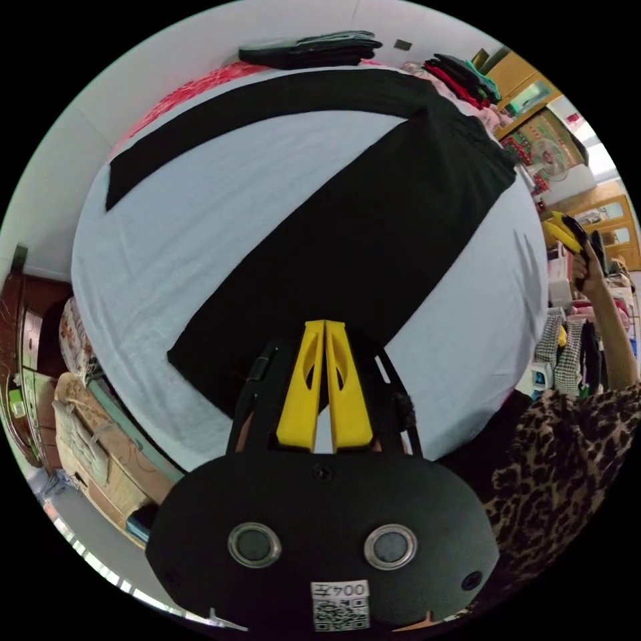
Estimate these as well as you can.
The camera is separated from point x=328, y=197 by 21.3cm.
The camera is separated from point x=314, y=157 by 21.1cm.
The camera is separated from point x=311, y=258 by 21.1cm.
The camera is separated from point x=203, y=327 by 19.6cm.
The camera is separated from point x=174, y=286 by 19.0cm.
The camera is separated from point x=460, y=417 by 25.1cm.
Relative to the camera, point x=432, y=440 sits at a depth of 24.5cm.
Measured point to point, point x=311, y=258 and point x=314, y=157 are 17.0cm apart.
